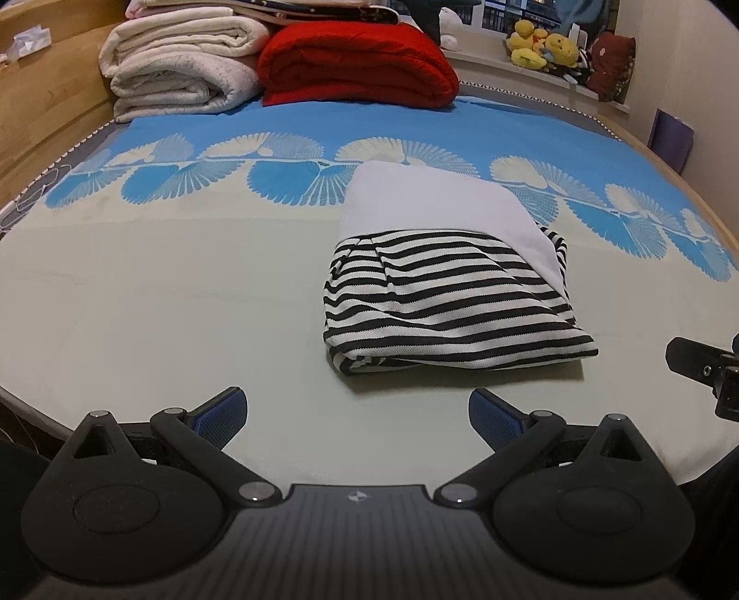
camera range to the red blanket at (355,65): 77 cm
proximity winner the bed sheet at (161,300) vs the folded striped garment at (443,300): The folded striped garment
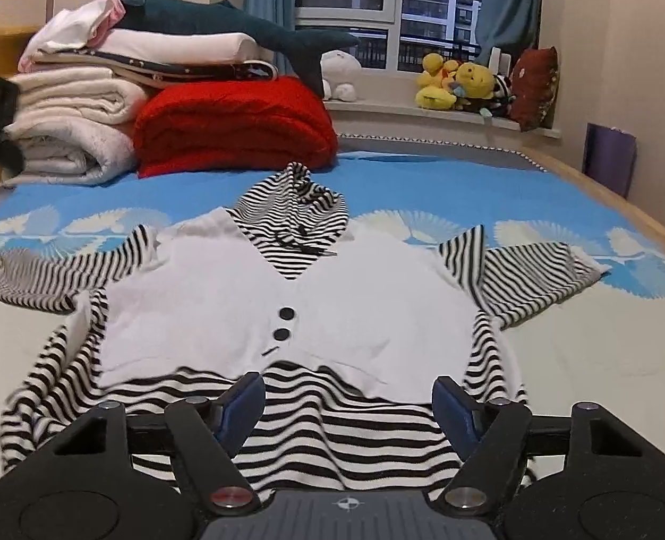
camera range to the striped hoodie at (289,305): 50 cm
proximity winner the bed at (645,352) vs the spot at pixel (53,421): The spot at pixel (53,421)
